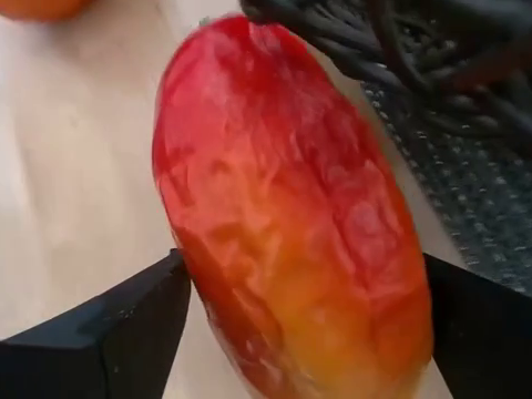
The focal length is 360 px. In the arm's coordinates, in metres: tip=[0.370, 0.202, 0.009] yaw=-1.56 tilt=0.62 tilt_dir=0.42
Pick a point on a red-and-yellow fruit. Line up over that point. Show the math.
Red-and-yellow fruit: at (289, 210)
Spot straight below the gripper: (302, 264)
Offset right in the picture ≈ 0.005 m (as if seen from straight overhead; perspective puts the point's pixel left of the landing spot)
Offset up in the picture ≈ 0.009 m
Picture right, in the arm's axes = (cos(yaw), sin(yaw)) = (cos(-1.56), sin(-1.56)) = (0.011, -1.000)
Picture up, in the arm's axes = (-sin(yaw), cos(yaw)) = (1.000, 0.011)
Move = offset right × picture right + offset up × picture up = 0.005 × (0.011, -1.000) + 0.009 × (1.000, 0.011) = (0.009, -0.005) m
New position = tip + move = (0.370, 0.202) + (0.009, -0.005) = (0.379, 0.197) m
Distance to move = √(0.009² + (-0.005)²) = 0.010 m
Lined up already (within 0.02 m)? 0.010 < 0.02, so yes
